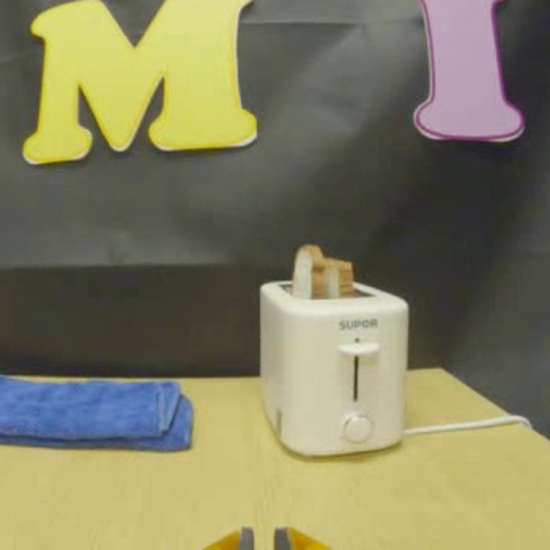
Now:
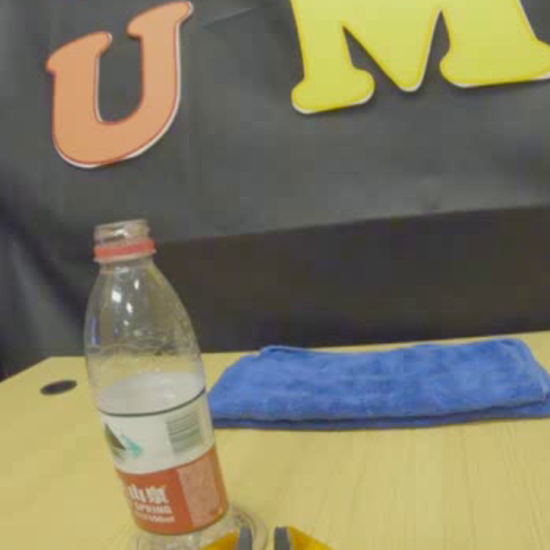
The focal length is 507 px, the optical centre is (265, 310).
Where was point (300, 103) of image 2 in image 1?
[29, 153]
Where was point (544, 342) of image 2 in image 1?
[205, 387]
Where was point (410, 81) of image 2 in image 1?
[121, 141]
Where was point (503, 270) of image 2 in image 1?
[175, 318]
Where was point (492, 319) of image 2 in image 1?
[165, 361]
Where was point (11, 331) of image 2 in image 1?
out of view
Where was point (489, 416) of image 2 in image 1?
[113, 446]
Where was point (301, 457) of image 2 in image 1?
out of view
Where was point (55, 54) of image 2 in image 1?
out of view
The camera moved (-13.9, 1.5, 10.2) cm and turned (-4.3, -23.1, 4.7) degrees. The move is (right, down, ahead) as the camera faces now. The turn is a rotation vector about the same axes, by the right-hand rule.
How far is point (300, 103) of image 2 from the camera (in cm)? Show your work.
Same point in image 1: (29, 153)
Lens distortion: too large to triangulate
Depth by eye ≈ 62.2 cm
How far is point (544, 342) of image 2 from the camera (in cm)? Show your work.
Same point in image 1: (205, 387)
Lens distortion: too large to triangulate
Depth by eye ≈ 58.1 cm
